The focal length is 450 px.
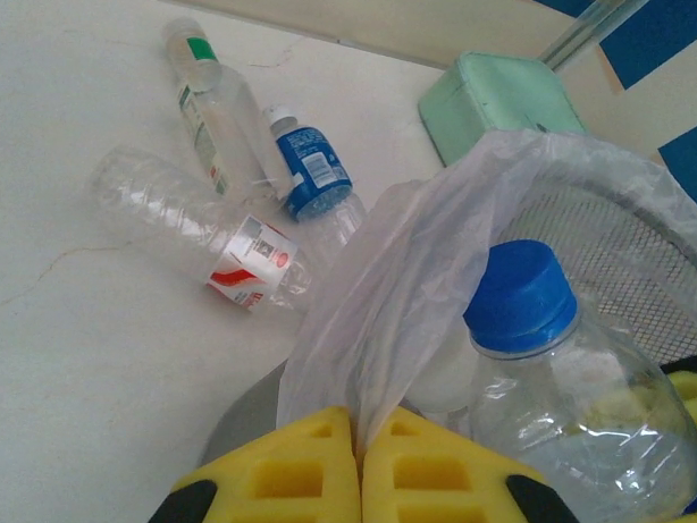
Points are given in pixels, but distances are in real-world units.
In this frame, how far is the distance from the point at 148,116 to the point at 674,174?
2.347 feet

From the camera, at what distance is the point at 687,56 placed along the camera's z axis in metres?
0.638

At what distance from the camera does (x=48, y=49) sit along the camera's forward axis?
0.395 meters

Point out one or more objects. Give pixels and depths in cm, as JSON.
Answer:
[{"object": "bin", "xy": [637, 266], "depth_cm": 17.8}, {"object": "bag", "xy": [421, 266], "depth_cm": 9.4}, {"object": "crumpled red-label bottle", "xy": [206, 226], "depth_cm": 33.7}]

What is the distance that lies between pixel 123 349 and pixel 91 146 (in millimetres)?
178

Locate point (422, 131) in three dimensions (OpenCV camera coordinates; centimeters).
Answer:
(10.2, -17.9, 61.2)

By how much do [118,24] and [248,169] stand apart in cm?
22.4

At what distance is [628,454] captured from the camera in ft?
0.418

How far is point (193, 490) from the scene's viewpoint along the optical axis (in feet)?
0.201

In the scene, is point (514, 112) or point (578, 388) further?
point (514, 112)

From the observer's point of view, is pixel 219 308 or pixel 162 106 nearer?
pixel 219 308

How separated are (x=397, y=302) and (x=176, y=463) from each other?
0.962 feet

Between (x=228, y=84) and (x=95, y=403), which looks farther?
(x=228, y=84)

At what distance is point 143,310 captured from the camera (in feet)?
1.136

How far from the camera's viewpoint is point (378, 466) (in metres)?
0.067

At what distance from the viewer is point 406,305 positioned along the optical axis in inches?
3.54

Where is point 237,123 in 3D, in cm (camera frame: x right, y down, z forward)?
(-9.7, -12.2, 39.3)

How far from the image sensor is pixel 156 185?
1.089ft
